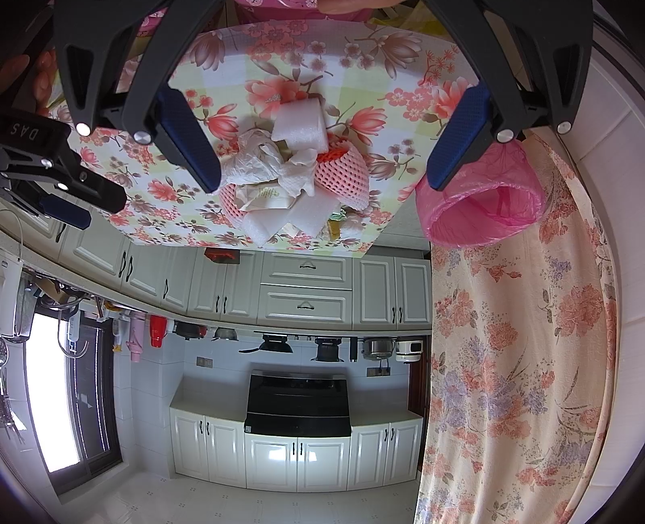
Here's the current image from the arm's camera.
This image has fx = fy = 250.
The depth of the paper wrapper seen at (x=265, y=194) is 14.1 inches.
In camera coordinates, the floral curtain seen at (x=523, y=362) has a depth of 15.5 inches.
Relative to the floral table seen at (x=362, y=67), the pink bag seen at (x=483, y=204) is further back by 9.7 inches.
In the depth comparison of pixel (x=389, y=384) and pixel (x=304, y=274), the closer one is pixel (x=304, y=274).
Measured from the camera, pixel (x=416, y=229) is 74.3 inches away.
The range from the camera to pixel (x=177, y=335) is 77.3 inches.
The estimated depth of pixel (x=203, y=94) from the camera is 9.5 inches.
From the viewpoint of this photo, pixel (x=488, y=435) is 15.4 inches away.
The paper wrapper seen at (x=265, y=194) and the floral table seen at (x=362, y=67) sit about 8.9 inches from each other.
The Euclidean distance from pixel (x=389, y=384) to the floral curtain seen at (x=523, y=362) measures 86.2 inches.
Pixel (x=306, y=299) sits 75.4 inches from the camera.
